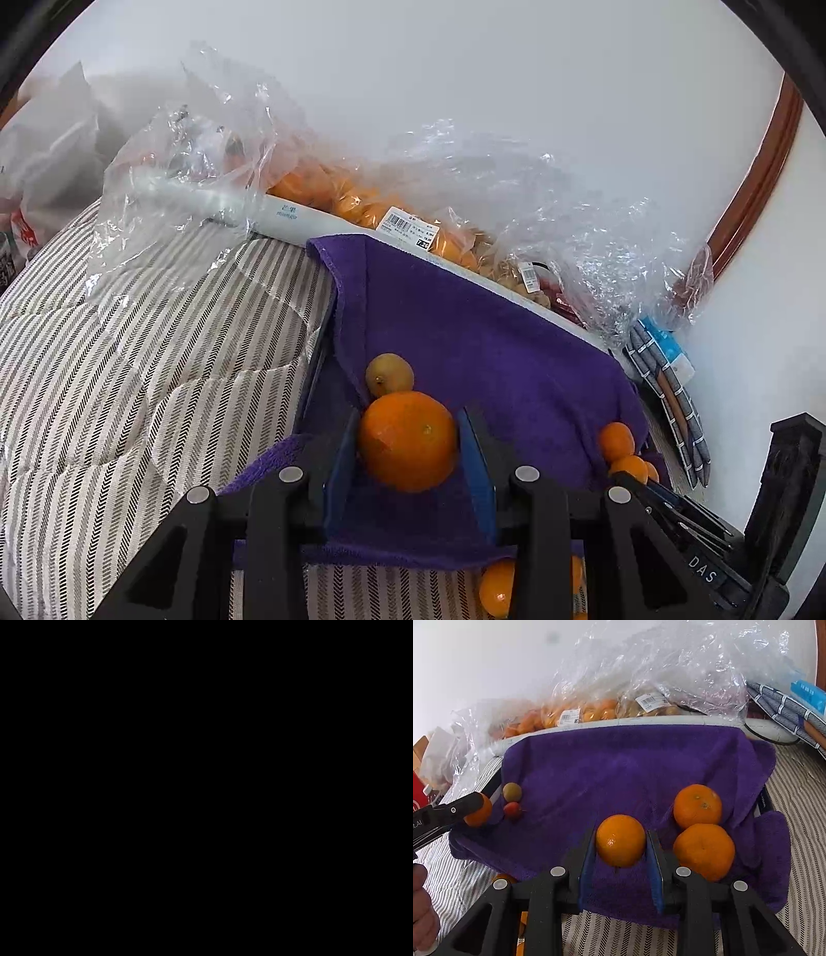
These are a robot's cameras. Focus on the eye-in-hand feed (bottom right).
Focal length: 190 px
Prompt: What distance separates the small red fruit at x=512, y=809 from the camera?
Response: 20.0 centimeters

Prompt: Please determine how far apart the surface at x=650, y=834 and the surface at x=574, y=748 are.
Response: 20.2 centimeters

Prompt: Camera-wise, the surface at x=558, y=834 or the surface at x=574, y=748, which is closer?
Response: the surface at x=558, y=834

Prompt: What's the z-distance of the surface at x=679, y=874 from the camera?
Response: 7.5 centimeters

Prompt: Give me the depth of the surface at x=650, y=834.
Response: 10.9 centimeters

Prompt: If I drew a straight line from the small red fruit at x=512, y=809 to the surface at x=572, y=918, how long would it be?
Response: 13.9 centimeters

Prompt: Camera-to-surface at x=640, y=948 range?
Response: 9.9 centimeters

